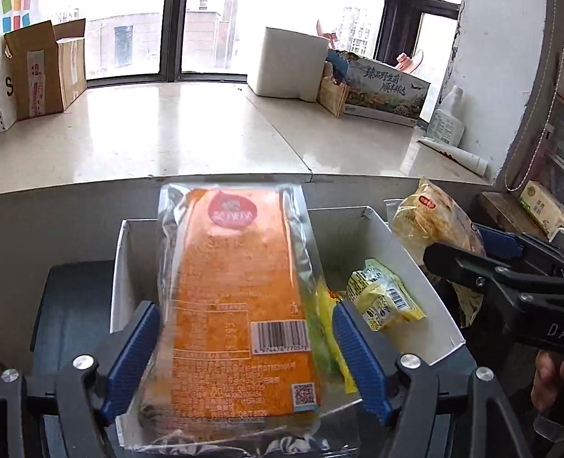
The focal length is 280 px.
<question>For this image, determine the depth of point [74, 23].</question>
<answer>approximately 436mm</answer>
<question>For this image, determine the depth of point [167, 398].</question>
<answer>approximately 102mm</answer>
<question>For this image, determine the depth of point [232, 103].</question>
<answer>approximately 556mm</answer>
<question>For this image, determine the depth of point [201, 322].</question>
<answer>approximately 127mm</answer>
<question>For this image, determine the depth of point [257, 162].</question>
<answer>approximately 360mm</answer>
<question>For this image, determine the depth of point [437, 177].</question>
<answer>approximately 476mm</answer>
